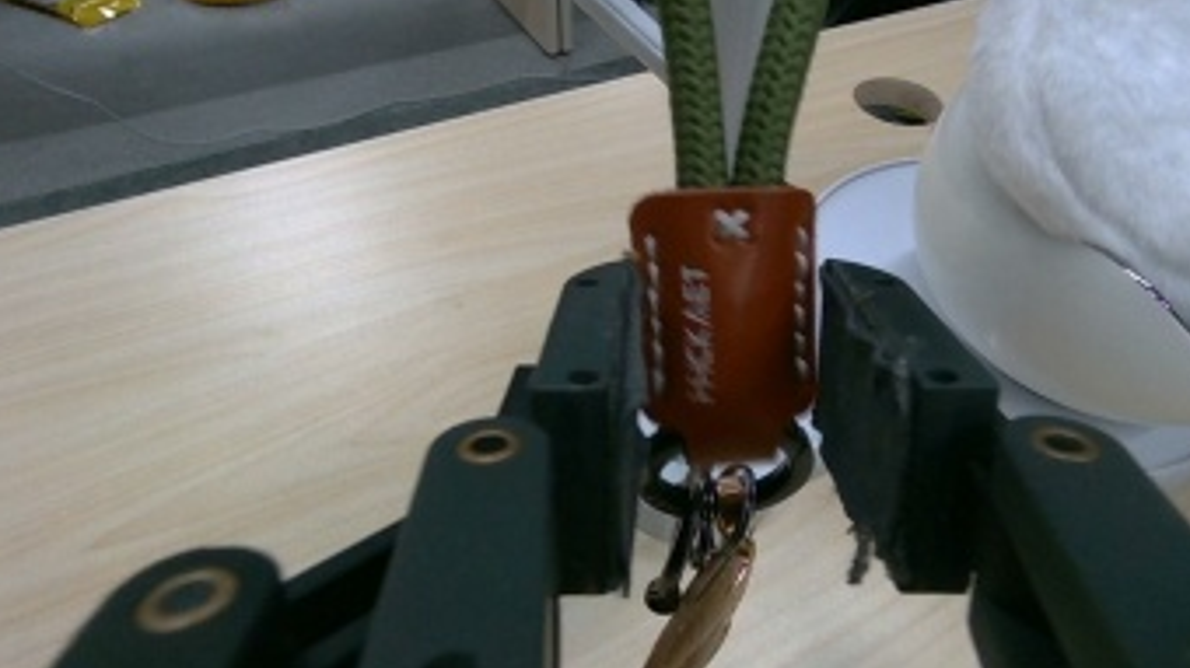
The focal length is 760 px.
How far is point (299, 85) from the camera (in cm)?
157.0
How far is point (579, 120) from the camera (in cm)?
38.7
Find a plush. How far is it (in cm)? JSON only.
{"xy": [1184, 96], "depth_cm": 18.3}
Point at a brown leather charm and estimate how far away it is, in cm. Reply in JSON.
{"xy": [722, 239], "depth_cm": 9.5}
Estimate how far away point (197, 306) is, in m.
0.281
